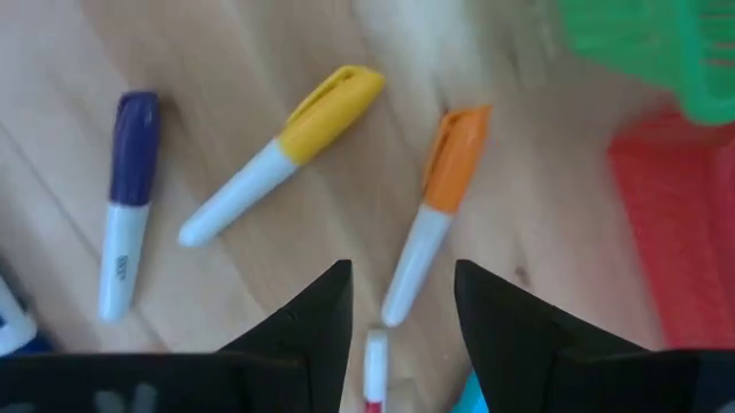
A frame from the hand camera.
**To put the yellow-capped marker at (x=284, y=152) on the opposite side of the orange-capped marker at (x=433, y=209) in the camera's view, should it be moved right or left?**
right

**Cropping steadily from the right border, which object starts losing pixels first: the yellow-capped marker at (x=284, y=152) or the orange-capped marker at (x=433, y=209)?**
the orange-capped marker

